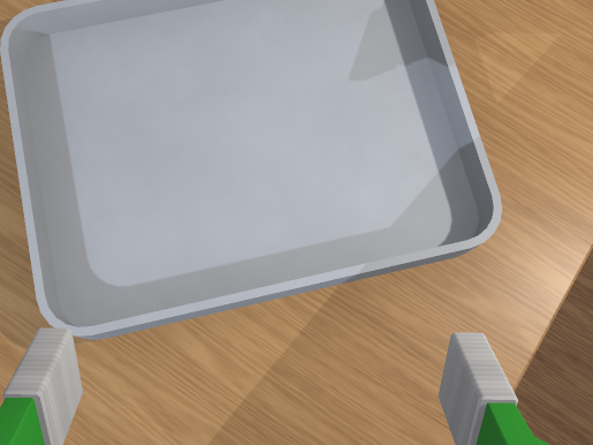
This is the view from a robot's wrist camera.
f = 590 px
> What depth does the camera see pixel x=258, y=224 at? [inches] Leave out the unit.
13.0
> Depth of the tray located at x=241, y=138 from the viewer? [inches] Leave out the unit.
13.5
> how far behind pixel x=39, y=270, depth-wise, is pixel x=289, y=5? [inches] Leave out the unit.
2.9
